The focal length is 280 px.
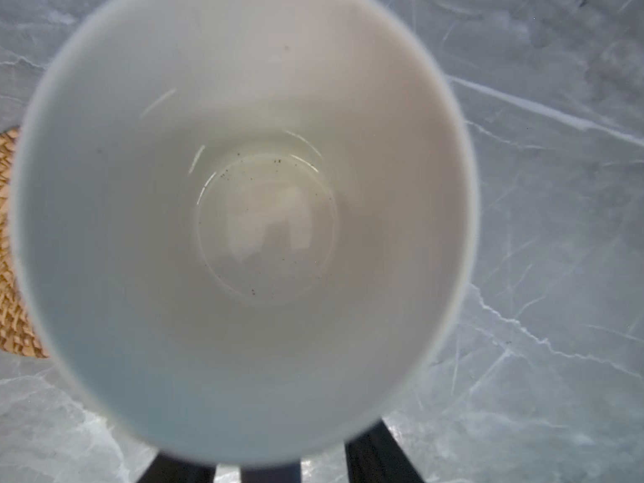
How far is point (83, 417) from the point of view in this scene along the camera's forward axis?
12.8 centimetres

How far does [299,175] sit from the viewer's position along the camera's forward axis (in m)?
0.13

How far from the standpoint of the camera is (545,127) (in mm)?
165

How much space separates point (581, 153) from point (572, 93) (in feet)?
0.10

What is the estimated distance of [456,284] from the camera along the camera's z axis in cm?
5.5

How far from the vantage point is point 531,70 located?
0.537ft

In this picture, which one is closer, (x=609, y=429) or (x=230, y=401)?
(x=230, y=401)

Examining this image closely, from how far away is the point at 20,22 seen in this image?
0.395 ft

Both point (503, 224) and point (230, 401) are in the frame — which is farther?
point (503, 224)

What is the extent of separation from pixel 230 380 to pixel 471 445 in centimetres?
15.1

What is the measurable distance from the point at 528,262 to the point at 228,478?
188 millimetres

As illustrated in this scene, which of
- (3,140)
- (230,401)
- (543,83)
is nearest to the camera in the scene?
(230,401)

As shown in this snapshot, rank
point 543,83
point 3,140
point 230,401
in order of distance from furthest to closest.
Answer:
1. point 543,83
2. point 3,140
3. point 230,401

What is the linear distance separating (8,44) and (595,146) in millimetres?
309

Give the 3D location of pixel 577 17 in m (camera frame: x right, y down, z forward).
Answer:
(0.135, -0.112, 0.168)

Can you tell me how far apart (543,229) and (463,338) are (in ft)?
0.23

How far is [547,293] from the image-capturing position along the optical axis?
0.17m

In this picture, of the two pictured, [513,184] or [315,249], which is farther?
[513,184]

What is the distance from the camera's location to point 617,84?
17.1 centimetres

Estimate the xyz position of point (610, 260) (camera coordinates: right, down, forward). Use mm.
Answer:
(151, 9, 172)

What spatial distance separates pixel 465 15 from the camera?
0.16 meters

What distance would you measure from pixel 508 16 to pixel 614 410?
204 millimetres

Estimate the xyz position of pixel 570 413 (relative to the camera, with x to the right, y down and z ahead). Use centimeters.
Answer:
(12.9, 8.4, 16.9)
